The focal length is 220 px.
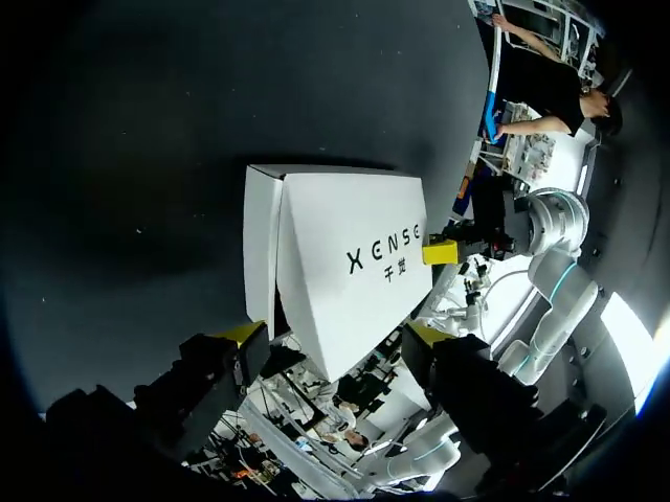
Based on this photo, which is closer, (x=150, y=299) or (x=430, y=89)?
(x=150, y=299)

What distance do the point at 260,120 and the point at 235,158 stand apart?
29mm

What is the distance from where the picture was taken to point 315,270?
0.125 m

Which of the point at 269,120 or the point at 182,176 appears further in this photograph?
the point at 269,120

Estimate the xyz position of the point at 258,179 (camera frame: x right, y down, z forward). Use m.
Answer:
(-0.047, -0.040, 0.122)

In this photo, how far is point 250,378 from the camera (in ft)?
0.261

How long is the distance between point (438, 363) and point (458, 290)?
449.5 centimetres

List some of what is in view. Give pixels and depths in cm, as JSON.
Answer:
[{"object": "box", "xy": [335, 263], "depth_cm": 13.6}]

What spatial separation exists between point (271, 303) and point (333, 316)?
47 millimetres

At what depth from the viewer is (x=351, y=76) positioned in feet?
0.478

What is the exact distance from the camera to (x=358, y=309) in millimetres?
153

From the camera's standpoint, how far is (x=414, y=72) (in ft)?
0.631

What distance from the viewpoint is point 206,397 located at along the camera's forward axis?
4.7cm

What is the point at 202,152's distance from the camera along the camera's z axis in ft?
0.342

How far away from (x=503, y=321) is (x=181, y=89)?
5.342 meters

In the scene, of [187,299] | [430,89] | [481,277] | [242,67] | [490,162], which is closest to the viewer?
[242,67]

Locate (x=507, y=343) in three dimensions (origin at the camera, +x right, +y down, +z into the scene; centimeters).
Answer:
(378.8, 218.0, 347.4)

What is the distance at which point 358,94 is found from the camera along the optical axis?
162mm
